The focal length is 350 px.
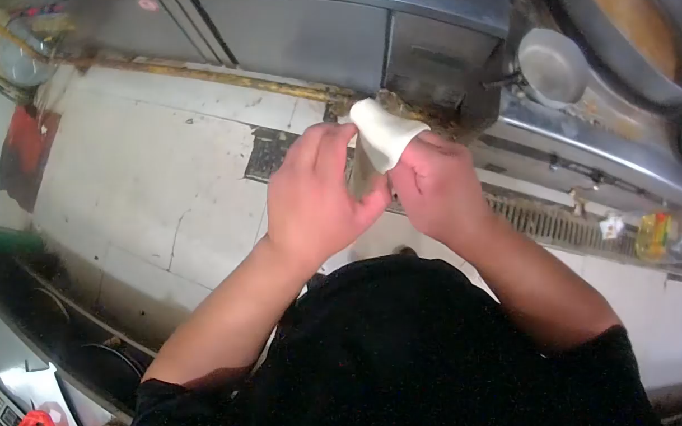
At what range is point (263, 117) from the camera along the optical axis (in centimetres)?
152.0

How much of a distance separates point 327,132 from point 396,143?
0.199 ft

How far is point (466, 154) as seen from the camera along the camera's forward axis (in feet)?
0.90

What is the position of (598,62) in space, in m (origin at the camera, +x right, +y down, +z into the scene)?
(0.801, -0.425, 0.754)

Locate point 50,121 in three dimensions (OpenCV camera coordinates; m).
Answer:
(-1.854, -0.523, 1.556)

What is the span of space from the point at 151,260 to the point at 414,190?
5.165 ft

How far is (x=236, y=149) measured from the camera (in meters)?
1.50

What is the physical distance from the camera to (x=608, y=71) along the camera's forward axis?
2.516 feet

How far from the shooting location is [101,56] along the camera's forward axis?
162.6cm

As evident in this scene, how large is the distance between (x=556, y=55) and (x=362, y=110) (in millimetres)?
830

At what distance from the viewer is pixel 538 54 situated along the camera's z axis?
76.3 cm

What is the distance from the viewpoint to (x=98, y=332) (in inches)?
42.69

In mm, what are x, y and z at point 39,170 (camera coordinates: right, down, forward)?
(-1932, -207, 1570)

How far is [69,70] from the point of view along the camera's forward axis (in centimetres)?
157.4

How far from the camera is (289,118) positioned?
150.0 cm
